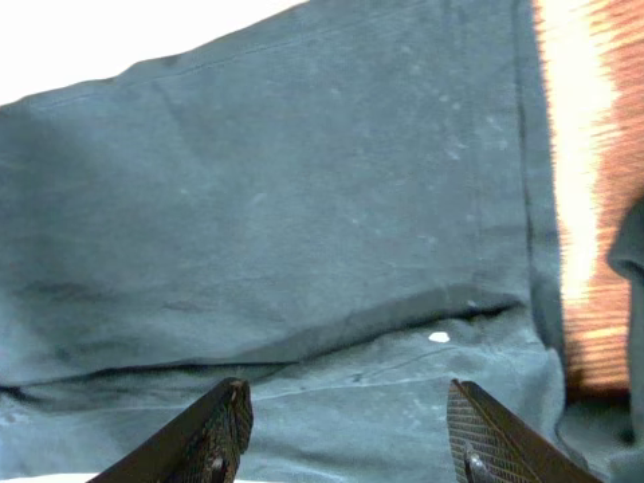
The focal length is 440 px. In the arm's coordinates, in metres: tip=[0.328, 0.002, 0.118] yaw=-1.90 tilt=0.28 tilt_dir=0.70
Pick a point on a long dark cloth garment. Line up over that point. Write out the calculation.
Long dark cloth garment: pixel (255, 209)
Where the gripper would land: (414, 240)
Gap right in the picture: about -0.085 m
Gap up in the picture: about 0.010 m
Picture right, in the arm's axes = (cos(yaw), sin(yaw)) = (cos(-1.90), sin(-1.90)) = (-0.323, -0.946)
Picture up, in the arm's axes = (-sin(yaw), cos(yaw)) = (0.946, -0.323)
Move = gap right * picture right + gap up * picture up = -0.085 * (-0.323, -0.946) + 0.010 * (0.946, -0.323) = (0.037, 0.077) m
New position = tip + move = (0.328, 0.002) + (0.037, 0.077) = (0.365, 0.079) m
Length of the move = sqrt(0.037^2 + 0.077^2) = 0.085 m
Lined up to begin with (within 0.02 m)? 0.085 >= 0.02, so no
